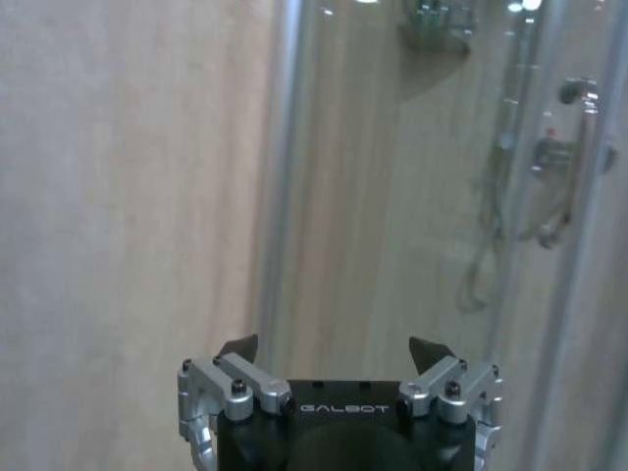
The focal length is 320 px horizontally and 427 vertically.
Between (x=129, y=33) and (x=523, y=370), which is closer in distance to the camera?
(x=129, y=33)

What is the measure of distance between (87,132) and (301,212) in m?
0.352

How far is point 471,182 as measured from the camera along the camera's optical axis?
0.500 metres

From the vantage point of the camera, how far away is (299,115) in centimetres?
57.7

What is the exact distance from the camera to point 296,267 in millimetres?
629

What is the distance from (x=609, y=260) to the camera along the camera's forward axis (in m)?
1.029

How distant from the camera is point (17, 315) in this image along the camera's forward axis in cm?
31.3

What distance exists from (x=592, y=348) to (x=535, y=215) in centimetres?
89.4

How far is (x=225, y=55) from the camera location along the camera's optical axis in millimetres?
461

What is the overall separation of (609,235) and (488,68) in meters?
0.894

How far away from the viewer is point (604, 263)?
1034 millimetres

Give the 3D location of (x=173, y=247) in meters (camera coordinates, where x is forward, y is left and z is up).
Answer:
(0.443, 0.203, -0.008)

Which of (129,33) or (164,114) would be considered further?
(164,114)

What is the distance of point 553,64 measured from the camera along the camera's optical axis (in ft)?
1.400

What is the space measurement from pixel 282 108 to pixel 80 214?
0.339 m

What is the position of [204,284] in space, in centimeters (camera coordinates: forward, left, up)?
(50.2, 18.0, -5.2)

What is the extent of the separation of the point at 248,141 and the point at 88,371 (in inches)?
12.75

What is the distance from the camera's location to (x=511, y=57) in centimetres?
45.5

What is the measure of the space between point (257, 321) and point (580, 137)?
0.562 meters

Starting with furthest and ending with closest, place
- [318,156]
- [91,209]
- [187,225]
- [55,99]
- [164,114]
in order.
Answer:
1. [318,156]
2. [187,225]
3. [164,114]
4. [91,209]
5. [55,99]

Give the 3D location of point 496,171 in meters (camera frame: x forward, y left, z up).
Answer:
(0.485, -0.270, 0.078)

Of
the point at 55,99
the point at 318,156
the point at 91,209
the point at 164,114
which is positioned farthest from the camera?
the point at 318,156

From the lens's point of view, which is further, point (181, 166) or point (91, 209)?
point (181, 166)
